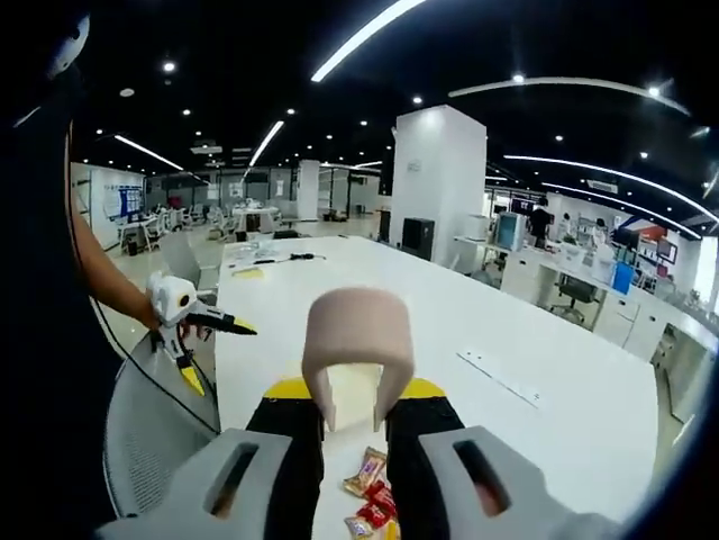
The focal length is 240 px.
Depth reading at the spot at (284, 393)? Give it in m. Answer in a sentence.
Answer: Looking through the camera, the spot at (284, 393) is about 0.09 m away.
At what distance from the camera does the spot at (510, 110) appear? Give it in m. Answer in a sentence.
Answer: Judging by eye, the spot at (510, 110) is 2.30 m from the camera.
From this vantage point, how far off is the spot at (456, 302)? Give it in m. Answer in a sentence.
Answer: From the lens, the spot at (456, 302) is about 0.89 m away.
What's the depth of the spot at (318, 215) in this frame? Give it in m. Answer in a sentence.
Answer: The spot at (318, 215) appears at a camera distance of 6.25 m.
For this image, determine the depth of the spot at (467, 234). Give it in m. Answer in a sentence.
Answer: The distance between the lens and the spot at (467, 234) is 2.71 m.
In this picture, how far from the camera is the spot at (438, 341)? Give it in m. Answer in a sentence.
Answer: The spot at (438, 341) appears at a camera distance of 0.63 m.
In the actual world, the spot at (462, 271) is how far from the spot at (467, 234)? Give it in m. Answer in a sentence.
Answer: A straight line from the spot at (462, 271) to the spot at (467, 234) would be 0.81 m long.
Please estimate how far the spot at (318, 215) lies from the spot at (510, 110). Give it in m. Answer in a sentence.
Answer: In the real scene, the spot at (318, 215) and the spot at (510, 110) are separated by 5.19 m, point to point.
